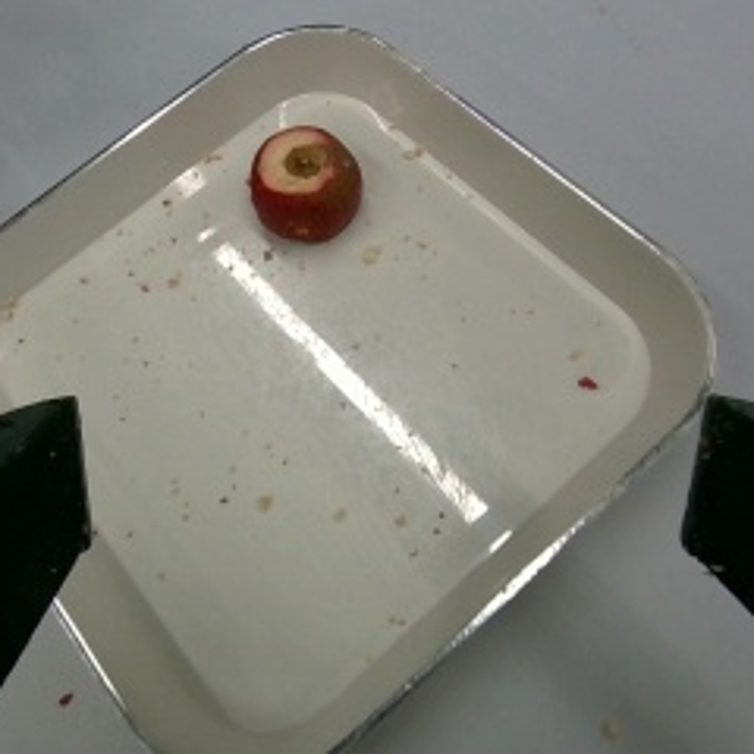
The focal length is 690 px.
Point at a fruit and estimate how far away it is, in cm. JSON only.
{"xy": [306, 180], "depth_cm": 17.0}
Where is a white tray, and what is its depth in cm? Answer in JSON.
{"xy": [375, 400], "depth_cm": 16.5}
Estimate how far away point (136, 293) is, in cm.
18.5
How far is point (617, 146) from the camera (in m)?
0.19
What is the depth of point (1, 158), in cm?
21.5
